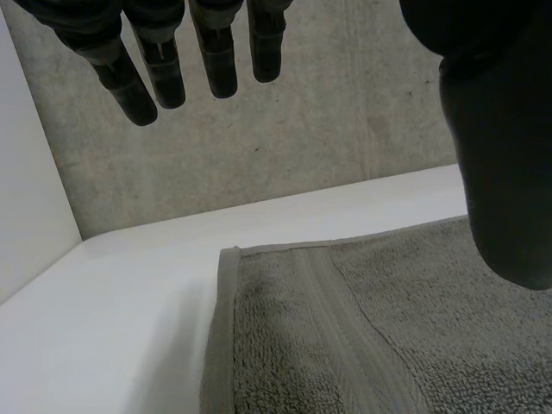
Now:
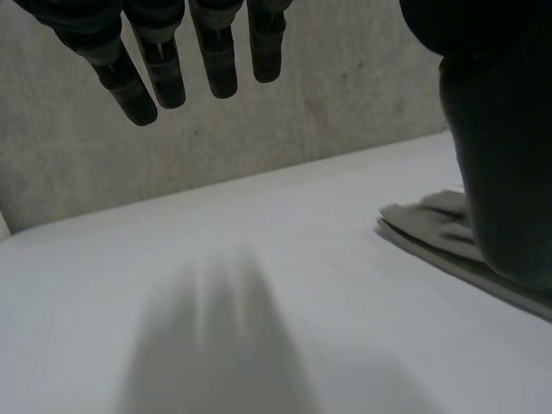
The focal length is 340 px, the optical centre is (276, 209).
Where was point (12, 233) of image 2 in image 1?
[82, 239]
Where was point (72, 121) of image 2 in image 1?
[142, 135]
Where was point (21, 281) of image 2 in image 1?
[100, 293]
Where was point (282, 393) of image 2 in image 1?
out of view
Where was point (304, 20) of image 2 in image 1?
[370, 37]
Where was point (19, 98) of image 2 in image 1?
[97, 113]
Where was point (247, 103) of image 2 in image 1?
[308, 120]
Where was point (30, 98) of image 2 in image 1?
[106, 113]
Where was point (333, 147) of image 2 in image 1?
[393, 167]
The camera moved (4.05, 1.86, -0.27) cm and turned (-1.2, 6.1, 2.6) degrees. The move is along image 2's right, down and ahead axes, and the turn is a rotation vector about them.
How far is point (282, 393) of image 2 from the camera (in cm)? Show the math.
Same point in image 1: out of view, so can't triangulate
Depth by eye: about 15.4 cm
